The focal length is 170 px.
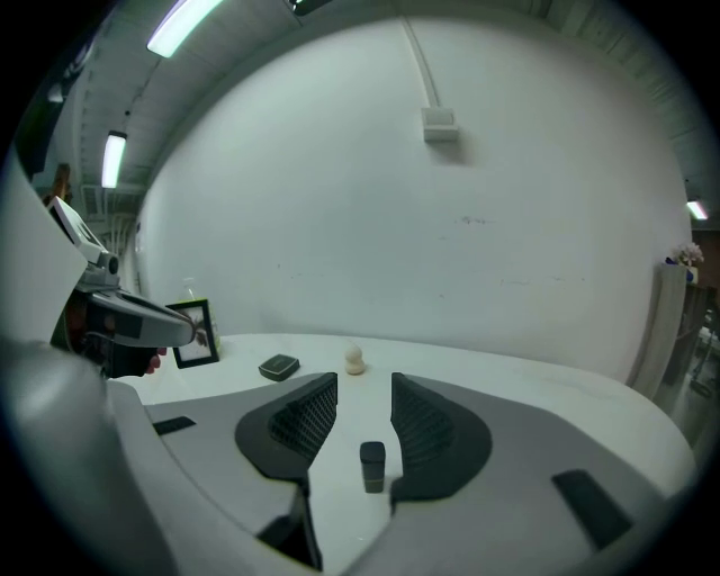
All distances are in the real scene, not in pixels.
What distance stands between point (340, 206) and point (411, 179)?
0.209 m

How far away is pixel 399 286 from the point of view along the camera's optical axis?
445 millimetres

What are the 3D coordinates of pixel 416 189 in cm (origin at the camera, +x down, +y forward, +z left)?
(-26.3, 39.4, -13.3)

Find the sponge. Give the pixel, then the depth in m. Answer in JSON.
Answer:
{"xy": [354, 361], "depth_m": 0.319}

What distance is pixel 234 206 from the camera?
585 millimetres

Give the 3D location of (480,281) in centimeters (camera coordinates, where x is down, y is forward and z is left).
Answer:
(-2.4, 38.4, -29.1)

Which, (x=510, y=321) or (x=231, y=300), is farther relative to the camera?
(x=231, y=300)

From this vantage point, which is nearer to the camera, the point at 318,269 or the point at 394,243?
the point at 394,243

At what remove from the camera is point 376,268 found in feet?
1.497

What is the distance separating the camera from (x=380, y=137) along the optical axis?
39.2cm

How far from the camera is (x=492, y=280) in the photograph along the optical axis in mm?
375

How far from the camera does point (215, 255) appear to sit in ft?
2.180

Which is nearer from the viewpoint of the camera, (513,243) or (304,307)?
(513,243)

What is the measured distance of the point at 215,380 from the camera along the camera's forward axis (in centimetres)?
26.6

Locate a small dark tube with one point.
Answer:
[371,465]

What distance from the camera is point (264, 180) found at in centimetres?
52.1

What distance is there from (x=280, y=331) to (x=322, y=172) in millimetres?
563

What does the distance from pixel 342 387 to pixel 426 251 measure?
363 millimetres

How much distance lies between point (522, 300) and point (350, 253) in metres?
0.487
